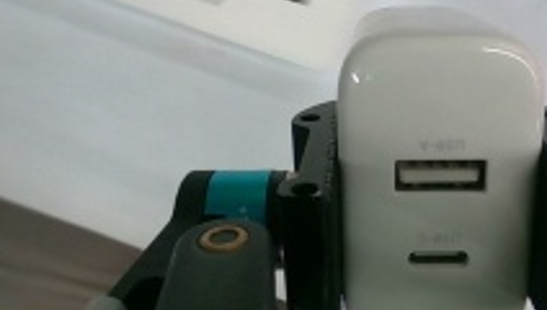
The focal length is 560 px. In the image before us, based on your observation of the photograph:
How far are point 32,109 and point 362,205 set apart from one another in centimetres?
27.9

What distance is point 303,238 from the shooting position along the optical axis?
8.3 cm

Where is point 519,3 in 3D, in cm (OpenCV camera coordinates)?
(12.1, -7.5, 26.0)

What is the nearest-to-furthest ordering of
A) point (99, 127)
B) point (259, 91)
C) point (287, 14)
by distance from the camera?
point (287, 14) → point (259, 91) → point (99, 127)

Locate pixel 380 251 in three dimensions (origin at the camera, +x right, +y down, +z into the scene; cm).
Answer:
(1.8, 1.6, 9.3)

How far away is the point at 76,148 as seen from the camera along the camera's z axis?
12.95 inches

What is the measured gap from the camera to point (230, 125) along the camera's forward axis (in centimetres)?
30.7

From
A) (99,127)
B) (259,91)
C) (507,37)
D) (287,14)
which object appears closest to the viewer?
(507,37)

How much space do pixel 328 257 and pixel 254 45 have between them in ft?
0.637

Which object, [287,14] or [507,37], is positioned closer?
[507,37]

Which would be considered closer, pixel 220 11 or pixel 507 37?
pixel 507 37

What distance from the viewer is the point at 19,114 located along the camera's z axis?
1.087 feet

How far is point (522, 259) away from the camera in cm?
9.0

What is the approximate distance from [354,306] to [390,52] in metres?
0.044

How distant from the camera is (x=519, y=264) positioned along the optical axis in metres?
0.091

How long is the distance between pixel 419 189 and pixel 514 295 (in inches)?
1.03

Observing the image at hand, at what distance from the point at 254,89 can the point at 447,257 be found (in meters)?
0.218

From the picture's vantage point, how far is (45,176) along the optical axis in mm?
337

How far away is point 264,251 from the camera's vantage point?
7.2cm

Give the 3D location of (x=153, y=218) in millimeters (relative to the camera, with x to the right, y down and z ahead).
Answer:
(-65, 35, 328)

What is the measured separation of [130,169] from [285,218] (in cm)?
25.5

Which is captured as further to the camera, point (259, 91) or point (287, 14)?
point (259, 91)

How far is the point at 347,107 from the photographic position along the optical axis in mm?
88
